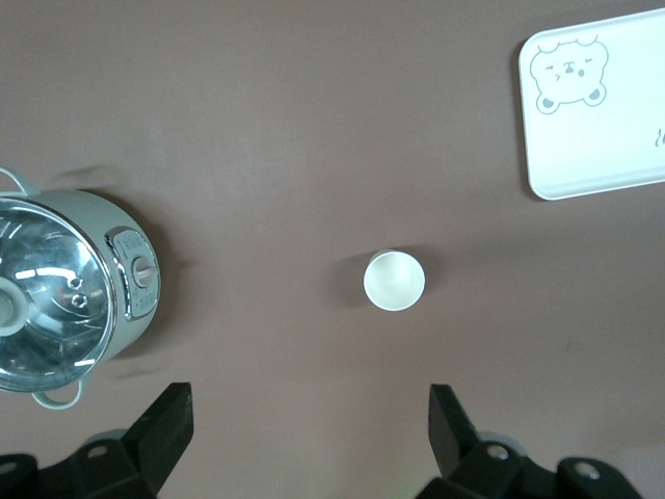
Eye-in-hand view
The width of the white cup is 7.7 centimeters.
The straight-line distance between the tray located at (592, 78) and the white cup located at (393, 274) is 37.6 centimeters.
The scene depth at the tray is 53.7 centimeters.
